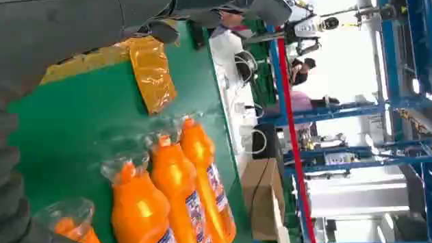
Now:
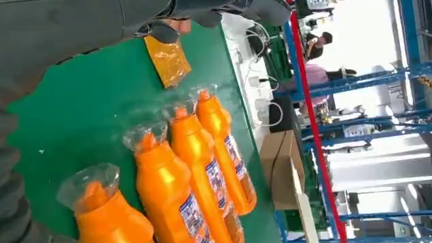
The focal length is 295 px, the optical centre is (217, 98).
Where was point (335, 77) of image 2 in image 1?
[319, 105]
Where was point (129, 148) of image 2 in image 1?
[108, 179]
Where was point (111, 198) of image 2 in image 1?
[83, 236]
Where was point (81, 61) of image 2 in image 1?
[64, 86]
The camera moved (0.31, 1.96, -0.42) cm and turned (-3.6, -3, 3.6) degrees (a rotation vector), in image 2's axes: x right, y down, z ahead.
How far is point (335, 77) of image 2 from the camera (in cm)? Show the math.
Same point in image 1: (319, 105)
Lens distortion: small
With the camera's turn undone = (319, 105) rotated by (3.6, 3, -3.6) degrees = (336, 79)
Parallax in y = 79 - 77 = 2 px, too small to triangulate
Estimated depth: about 242.5 cm
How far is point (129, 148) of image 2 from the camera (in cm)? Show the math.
Same point in image 1: (108, 179)
Lens distortion: small
With the camera's turn undone = (108, 179) rotated by (3.6, 3, -3.6) degrees = (131, 164)
Parallax in y = 164 - 148 = 16 px
Pixels from centre = 164 - 98 = 66 px
Depth = (focal length * move down - pixels from centre * move ahead) / parallax = (295 * 1.96 - 66 * (-0.42)) / 16 = (578.2 - (-27.72)) / 16 = 605.92 / 16 = 37.9 cm
